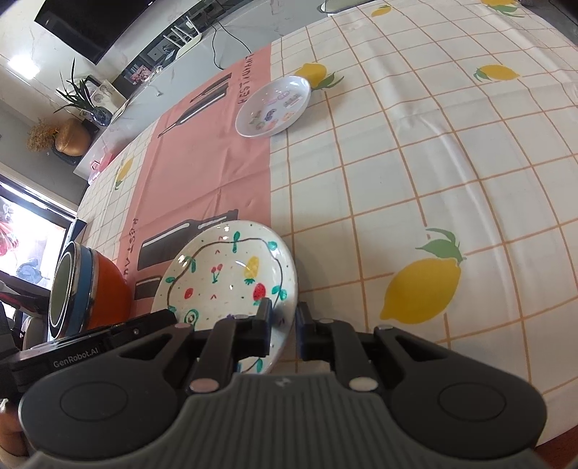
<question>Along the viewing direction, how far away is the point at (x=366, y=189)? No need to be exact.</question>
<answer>Close to 191 mm.</answer>
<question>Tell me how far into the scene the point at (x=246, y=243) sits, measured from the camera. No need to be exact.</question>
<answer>Its depth is about 194 mm.</answer>
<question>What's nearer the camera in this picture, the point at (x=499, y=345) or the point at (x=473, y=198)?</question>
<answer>The point at (x=499, y=345) is the nearer one.</answer>
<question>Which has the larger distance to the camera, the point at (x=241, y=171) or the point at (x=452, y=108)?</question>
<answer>The point at (x=241, y=171) is farther.</answer>
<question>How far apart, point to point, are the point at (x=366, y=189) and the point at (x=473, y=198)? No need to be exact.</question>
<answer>The distance is about 80 mm.</answer>
